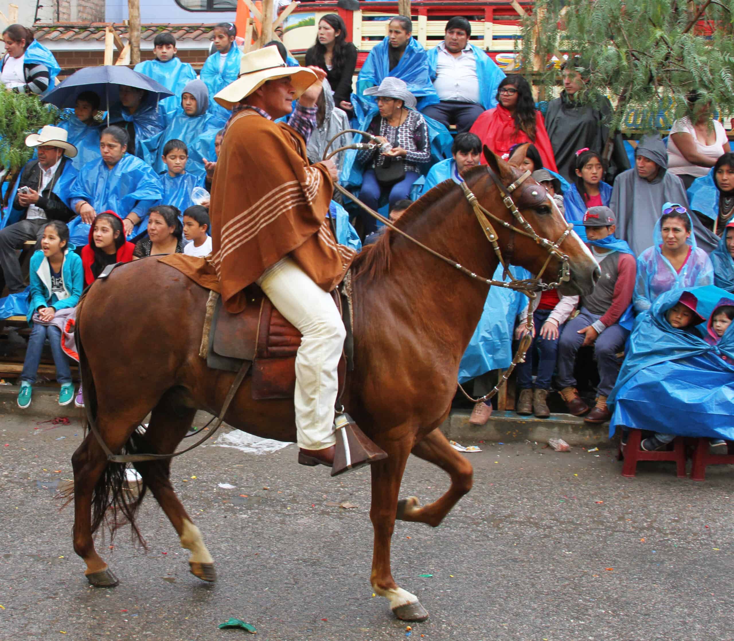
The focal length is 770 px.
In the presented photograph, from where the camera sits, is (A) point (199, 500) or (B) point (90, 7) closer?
(A) point (199, 500)

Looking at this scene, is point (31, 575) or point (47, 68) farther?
point (47, 68)

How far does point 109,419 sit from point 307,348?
3.89 feet

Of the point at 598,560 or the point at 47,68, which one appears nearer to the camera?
the point at 598,560

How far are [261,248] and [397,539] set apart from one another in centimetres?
211

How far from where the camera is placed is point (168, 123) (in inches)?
381

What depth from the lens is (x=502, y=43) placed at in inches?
476

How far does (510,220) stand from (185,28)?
1422cm

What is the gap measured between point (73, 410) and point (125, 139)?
10.9 ft

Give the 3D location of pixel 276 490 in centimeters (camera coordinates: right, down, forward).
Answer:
(-63, 118, 532)

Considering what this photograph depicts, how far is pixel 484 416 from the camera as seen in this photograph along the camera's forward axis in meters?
6.47

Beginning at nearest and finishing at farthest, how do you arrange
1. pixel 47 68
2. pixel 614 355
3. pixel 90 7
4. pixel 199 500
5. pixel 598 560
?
pixel 598 560, pixel 199 500, pixel 614 355, pixel 47 68, pixel 90 7

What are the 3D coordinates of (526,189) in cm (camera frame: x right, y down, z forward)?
(75, -62, 361)

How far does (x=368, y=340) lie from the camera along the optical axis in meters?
3.66

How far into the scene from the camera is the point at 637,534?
472 centimetres

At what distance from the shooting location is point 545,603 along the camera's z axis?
3.86 m

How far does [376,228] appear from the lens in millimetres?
7895

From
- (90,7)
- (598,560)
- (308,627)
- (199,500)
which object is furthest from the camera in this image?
(90,7)

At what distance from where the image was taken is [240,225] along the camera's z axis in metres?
3.47

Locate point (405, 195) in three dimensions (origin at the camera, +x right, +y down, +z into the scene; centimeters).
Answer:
(40, -129, 794)

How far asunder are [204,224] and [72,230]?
200 cm

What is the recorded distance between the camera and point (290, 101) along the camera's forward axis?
3.72m

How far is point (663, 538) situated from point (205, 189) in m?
6.04
